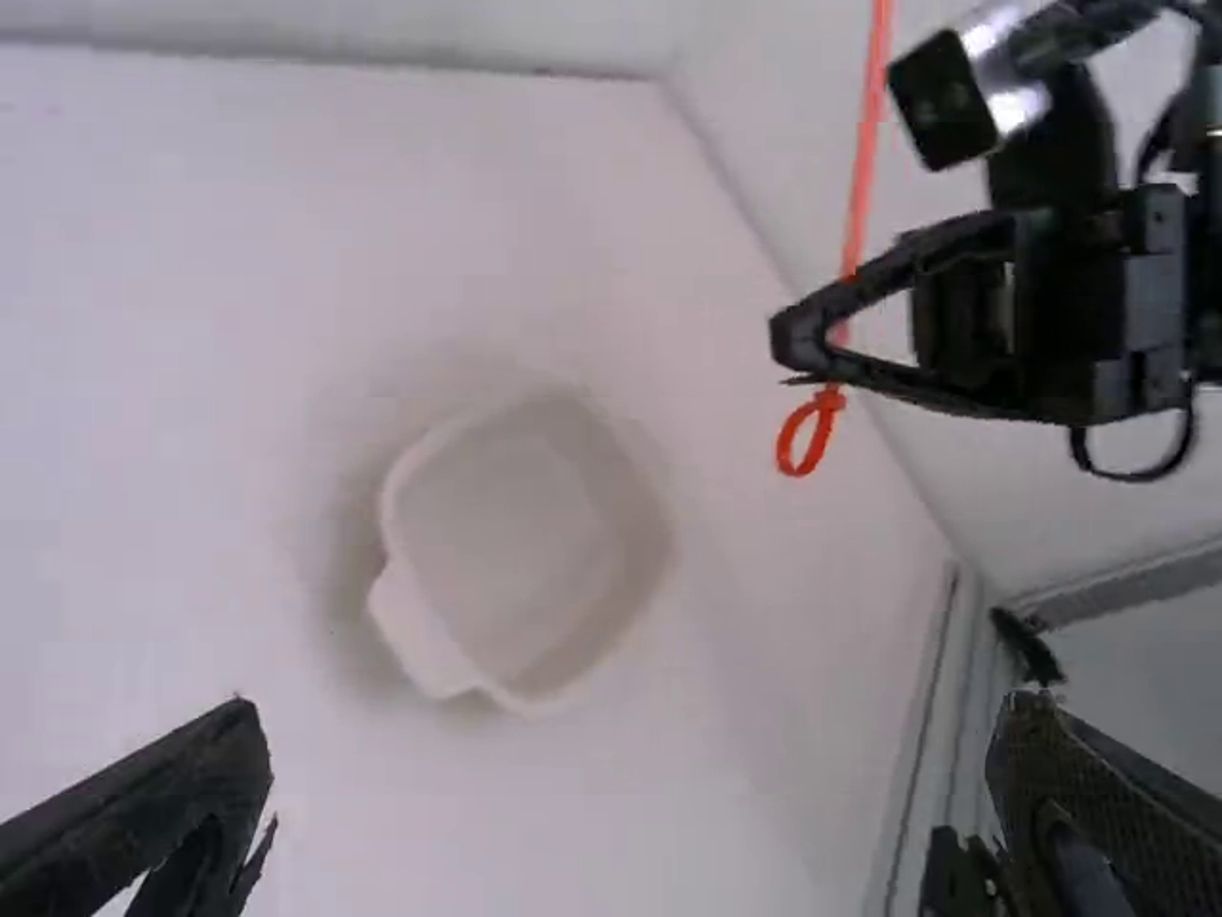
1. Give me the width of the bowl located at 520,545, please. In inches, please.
I'd say 5.6in.
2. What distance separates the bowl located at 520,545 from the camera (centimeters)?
That's 41.9cm.
